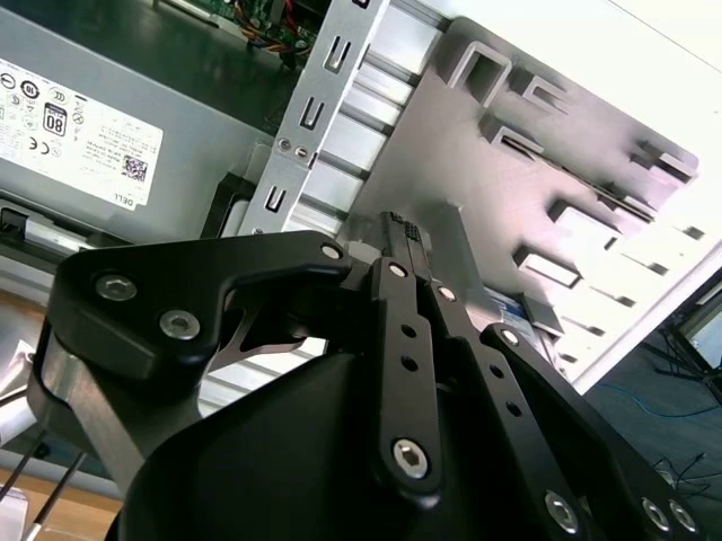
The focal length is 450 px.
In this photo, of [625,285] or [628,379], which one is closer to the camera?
[625,285]

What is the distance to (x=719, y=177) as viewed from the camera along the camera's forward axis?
342 mm

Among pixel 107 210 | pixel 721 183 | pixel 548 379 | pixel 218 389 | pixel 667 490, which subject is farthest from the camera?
pixel 218 389

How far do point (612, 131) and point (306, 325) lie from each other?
30.6 centimetres

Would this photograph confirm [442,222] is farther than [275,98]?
Yes

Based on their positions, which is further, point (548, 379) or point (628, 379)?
point (628, 379)

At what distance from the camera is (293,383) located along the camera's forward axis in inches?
3.08

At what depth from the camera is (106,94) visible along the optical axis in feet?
0.57

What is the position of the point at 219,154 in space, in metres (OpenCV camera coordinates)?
(-0.059, -0.047, 0.185)

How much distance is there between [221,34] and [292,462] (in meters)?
0.30

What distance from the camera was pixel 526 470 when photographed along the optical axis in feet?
0.23

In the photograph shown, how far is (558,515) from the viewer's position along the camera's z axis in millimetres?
64

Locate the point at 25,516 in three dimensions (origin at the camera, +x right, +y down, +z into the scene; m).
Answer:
(-0.617, 0.460, 0.816)

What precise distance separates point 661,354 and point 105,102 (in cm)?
170.5

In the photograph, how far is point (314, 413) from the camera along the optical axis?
0.241 ft

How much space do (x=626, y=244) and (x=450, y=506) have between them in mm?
369

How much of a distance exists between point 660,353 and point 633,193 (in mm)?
1375

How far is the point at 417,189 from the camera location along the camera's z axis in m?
0.35

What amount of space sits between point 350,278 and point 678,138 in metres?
0.33

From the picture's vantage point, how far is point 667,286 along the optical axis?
39.7cm

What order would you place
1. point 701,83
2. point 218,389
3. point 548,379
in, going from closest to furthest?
1. point 548,379
2. point 701,83
3. point 218,389

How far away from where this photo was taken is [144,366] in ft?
0.23

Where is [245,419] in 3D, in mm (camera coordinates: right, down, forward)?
(-17, 23, 67)
